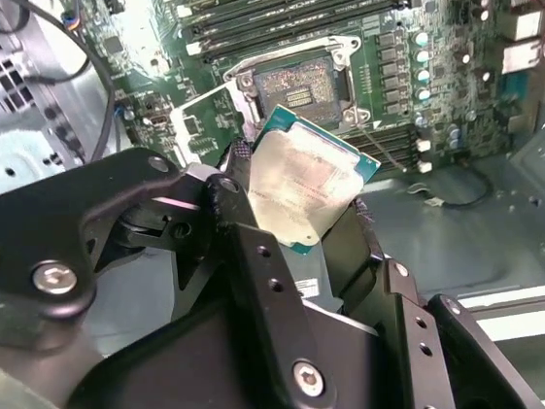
3D distance between the cpu cover seen at (203, 125) and the surface at (358, 302): 23.2 centimetres
nearest to cam (the surface at (130, 98)|the surface at (358, 302)): the surface at (358, 302)
the surface at (228, 386) distance to camera: 6.1 centimetres
